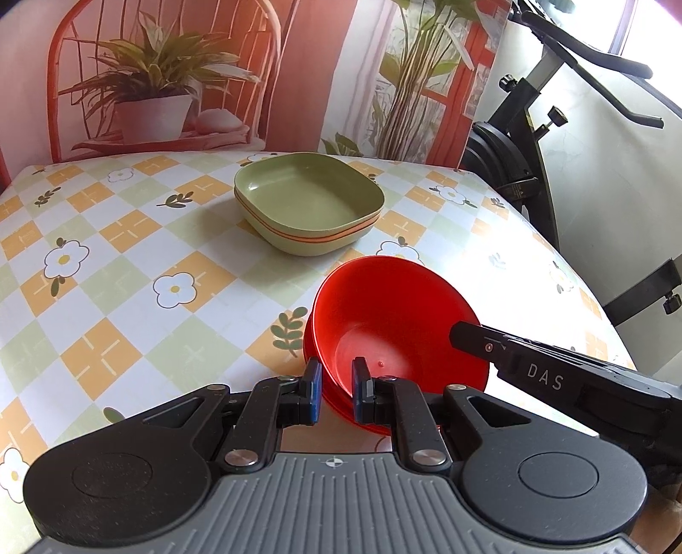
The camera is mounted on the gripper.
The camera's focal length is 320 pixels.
Operator: Straight-line distance, the point at (x=352, y=135) to the point at (x=350, y=159)?
(a) 9.9cm (b) 15.4cm
Robot: b
Operator: Depth estimate for the table at (x=128, y=263), please.
(a) 14.3cm (b) 26.5cm (c) 7.7cm
Robot: b
Operator: Can you tell me which is farther away, the point at (x=270, y=414) or the point at (x=465, y=374)?
(a) the point at (x=270, y=414) (b) the point at (x=465, y=374)
Robot: b
